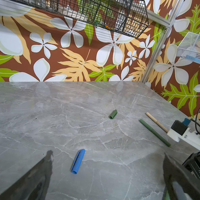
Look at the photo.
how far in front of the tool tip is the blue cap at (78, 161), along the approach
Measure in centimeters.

12.2 cm

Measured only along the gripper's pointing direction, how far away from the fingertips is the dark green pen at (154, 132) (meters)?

0.278 m

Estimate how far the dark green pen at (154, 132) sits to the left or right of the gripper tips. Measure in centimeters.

Right 19.4 cm

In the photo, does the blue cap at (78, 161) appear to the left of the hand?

Yes

